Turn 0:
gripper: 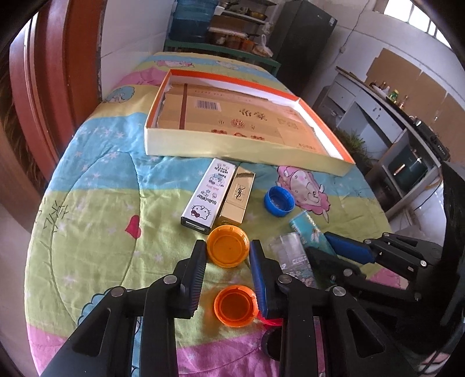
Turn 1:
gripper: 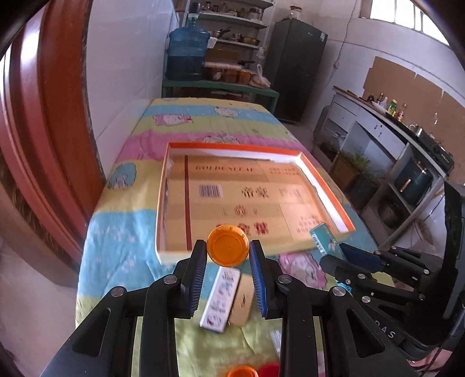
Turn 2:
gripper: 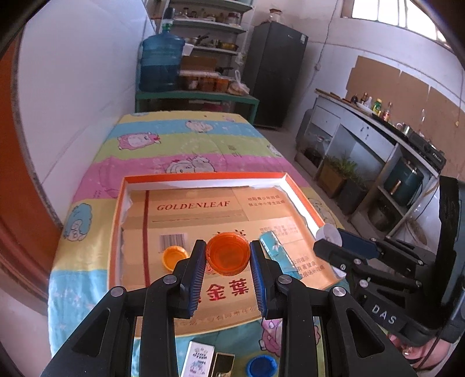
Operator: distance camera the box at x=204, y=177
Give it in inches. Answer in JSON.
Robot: {"value_in": 11.7}
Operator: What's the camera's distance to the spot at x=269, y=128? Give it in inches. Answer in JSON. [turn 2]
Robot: {"value_in": 90.7}
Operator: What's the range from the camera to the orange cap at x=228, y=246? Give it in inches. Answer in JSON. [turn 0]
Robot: {"value_in": 4.8}
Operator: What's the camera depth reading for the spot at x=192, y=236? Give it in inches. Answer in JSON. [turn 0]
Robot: {"value_in": 5.3}
